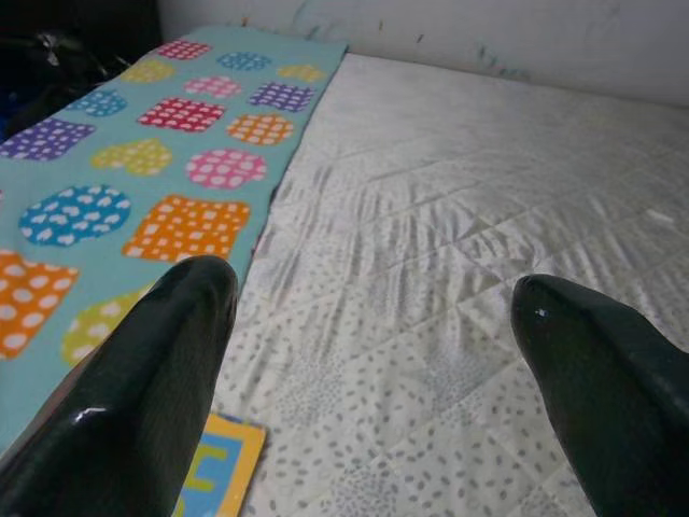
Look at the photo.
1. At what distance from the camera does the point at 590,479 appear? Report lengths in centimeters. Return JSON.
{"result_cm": 7.3}
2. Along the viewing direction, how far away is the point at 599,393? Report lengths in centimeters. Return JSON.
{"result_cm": 7.0}
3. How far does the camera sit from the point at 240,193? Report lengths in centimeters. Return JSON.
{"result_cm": 67.8}
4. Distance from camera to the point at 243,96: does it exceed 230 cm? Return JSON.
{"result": false}
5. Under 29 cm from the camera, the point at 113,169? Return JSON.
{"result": false}
